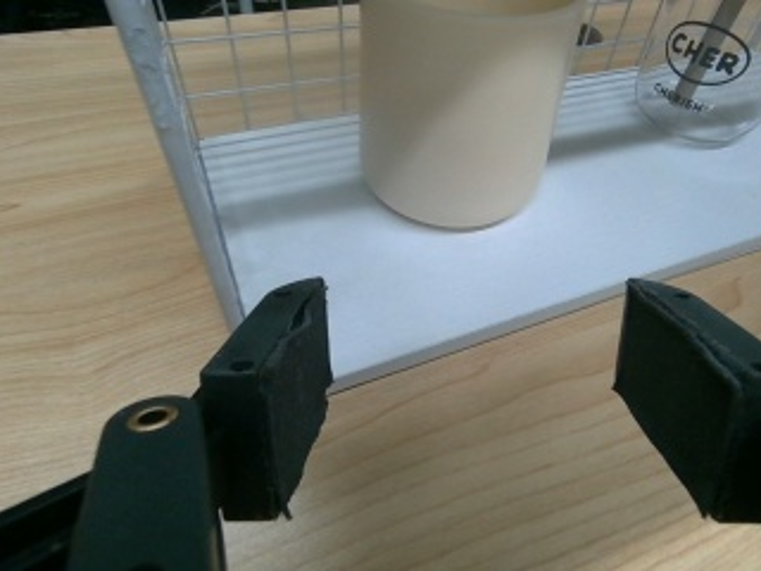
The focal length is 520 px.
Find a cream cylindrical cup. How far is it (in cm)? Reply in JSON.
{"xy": [460, 108], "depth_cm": 18.5}
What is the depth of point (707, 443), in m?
0.07
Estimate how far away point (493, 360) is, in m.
0.20
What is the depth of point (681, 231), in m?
0.24
